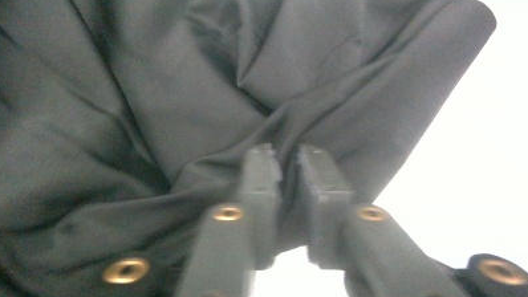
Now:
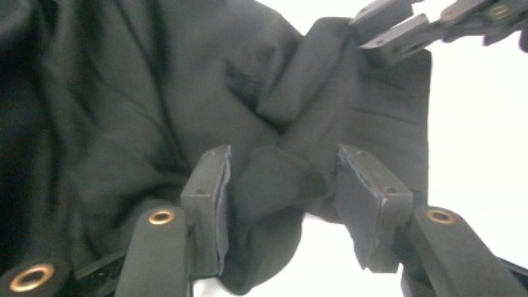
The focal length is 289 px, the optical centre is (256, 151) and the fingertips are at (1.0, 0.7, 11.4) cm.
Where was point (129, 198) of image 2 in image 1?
[58, 204]
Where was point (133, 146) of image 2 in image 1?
[65, 135]
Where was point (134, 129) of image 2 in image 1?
[66, 112]
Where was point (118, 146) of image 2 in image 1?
[42, 135]
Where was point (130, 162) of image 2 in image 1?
[60, 156]
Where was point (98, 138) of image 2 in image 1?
[10, 124]
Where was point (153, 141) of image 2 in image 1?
[96, 129]
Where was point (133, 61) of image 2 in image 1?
[57, 18]
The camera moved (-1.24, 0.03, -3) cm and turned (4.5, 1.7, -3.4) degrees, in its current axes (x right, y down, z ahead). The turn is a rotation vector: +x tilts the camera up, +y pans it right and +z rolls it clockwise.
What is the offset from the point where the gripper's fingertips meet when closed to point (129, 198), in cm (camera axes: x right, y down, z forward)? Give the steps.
Same point in image 1: (58, 204)
Lens distortion: small
Corrected for the turn = (58, 204) rotated by (-4.5, -1.7, 3.4) degrees = (38, 217)
Shift in x = 38 − 129 = -91 px
Pixels from centre = 38 − 256 = -218 px
Depth = (focal length × move right − pixels from centre × move ahead) / shift = (289 × (-1.24) − (-218) × (-3)) / (-91) = (-358.36 − 654) / (-91) = -1012.36 / (-91) = 11.1 cm
Right of the camera = (x − centre x) × depth / focal length = (129 − 256) × 11.1 / 289 = -4.9 cm
Down from the camera = (y − centre y) × depth / focal length = (198 − 151) × 11.1 / 289 = 1.8 cm
From the fingertips = (right, down, depth) − fingertips = (-4.9, 1.8, 11.1) − (1.0, 0.7, 11.4) = (-5.9, 1.1, -0.3) cm
Would closing now pinch that exact spot? no
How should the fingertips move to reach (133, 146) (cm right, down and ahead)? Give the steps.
Same point in image 1: (65, 135)
Lens distortion: small
Corrected for the turn = (65, 135) rotated by (-4.5, -1.7, 3.4) degrees = (54, 146)
Shift in x = 54 − 133 = -79 px
Pixels from centre = 54 − 256 = -202 px
Depth = (focal length × move right − pixels from centre × move ahead) / shift = (289 × (-1.24) − (-202) × (-3)) / (-79) = (-358.36 − 606) / (-79) = -964.36 / (-79) = 12.2 cm
Right of the camera = (x − centre x) × depth / focal length = (133 − 256) × 12.2 / 289 = -5.2 cm
Down from the camera = (y − centre y) × depth / focal length = (146 − 151) × 12.2 / 289 = -0.2 cm
From the fingertips = (right, down, depth) − fingertips = (-5.2, -0.2, 12.2) − (1.0, 0.7, 11.4) = (-6.2, -0.9, 0.8) cm
Would closing now pinch that exact spot? no
